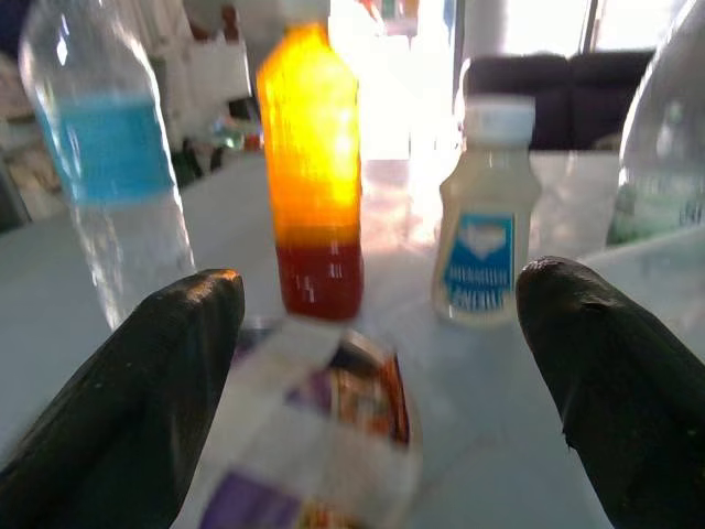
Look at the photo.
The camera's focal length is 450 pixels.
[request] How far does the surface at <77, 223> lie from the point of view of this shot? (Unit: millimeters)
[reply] 248 millimeters, roughly.
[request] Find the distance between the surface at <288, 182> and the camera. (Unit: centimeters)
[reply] It's roughly 26.6 centimeters from the lens.
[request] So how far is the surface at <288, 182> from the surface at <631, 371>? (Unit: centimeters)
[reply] 22.7 centimeters
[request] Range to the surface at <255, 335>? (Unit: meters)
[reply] 0.248 meters.
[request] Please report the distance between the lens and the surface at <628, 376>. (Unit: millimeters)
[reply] Depth: 64 millimeters.
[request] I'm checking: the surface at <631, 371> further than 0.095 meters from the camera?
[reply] no
